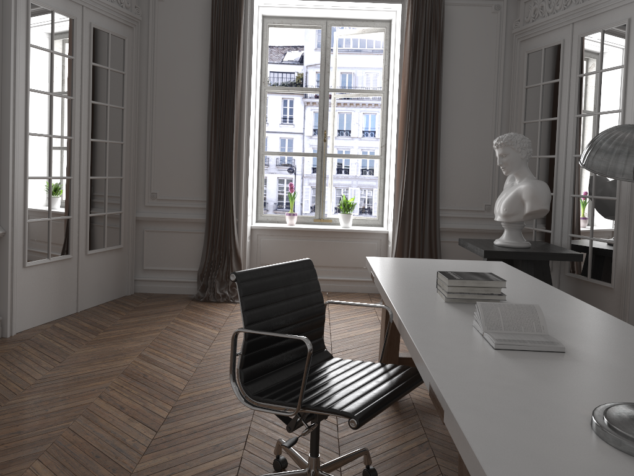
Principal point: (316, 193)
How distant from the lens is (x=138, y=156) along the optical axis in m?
5.55

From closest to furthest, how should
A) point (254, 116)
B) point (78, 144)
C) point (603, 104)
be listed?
point (603, 104) < point (78, 144) < point (254, 116)

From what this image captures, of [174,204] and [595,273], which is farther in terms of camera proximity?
[174,204]

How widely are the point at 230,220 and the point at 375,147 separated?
4174 millimetres

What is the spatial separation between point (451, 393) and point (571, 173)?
3.75 metres

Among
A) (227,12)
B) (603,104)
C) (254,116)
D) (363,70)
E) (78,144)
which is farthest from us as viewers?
(363,70)

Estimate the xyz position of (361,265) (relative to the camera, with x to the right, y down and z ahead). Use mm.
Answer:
(488, 782, 5945)

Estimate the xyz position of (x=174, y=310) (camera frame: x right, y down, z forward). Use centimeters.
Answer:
(-129, 105, 495)

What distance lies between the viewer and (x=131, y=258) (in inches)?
215

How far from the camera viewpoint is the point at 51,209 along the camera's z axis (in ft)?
14.4

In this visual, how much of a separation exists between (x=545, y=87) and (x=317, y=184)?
8.39ft

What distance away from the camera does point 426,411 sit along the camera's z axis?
9.91 ft

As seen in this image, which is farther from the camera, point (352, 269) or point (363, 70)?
point (363, 70)

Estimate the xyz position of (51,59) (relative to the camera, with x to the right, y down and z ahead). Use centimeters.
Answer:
(-210, -106, 434)

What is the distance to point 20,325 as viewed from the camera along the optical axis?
4.16 meters

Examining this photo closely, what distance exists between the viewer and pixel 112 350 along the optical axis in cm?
382

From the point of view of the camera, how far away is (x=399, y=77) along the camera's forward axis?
217 inches

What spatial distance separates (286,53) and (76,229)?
526 centimetres

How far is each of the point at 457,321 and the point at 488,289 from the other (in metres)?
0.38

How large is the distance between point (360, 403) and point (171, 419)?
57.5 inches

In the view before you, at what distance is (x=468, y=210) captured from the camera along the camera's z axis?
557 centimetres

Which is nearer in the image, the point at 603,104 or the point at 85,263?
the point at 603,104

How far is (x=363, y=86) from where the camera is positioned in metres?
9.02
